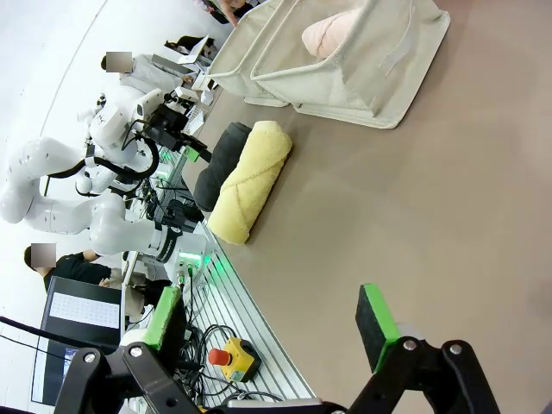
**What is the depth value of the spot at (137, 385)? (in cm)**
Depth: 8.6cm.

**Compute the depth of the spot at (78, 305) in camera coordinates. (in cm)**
106.1cm or so.

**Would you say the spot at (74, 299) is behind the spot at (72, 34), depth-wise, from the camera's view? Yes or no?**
No.

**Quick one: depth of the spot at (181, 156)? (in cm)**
Close to 197.9cm.

